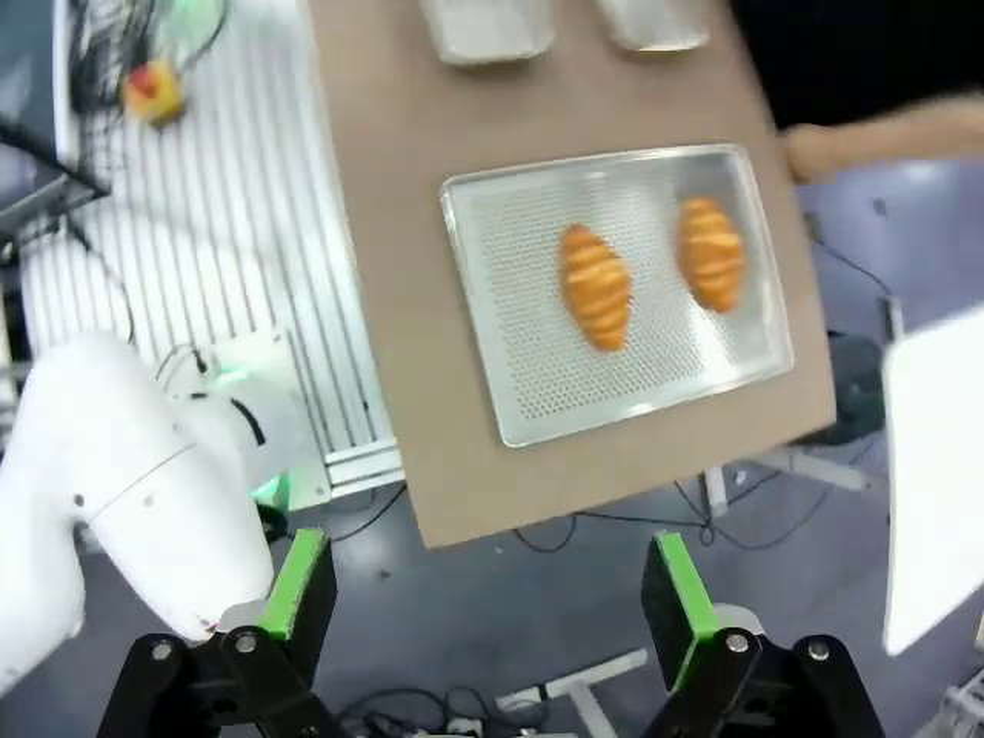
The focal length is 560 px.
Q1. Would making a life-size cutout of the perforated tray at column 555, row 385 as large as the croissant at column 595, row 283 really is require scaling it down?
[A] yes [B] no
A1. A

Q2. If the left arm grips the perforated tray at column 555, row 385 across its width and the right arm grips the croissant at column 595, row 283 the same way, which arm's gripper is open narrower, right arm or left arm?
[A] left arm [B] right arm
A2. B

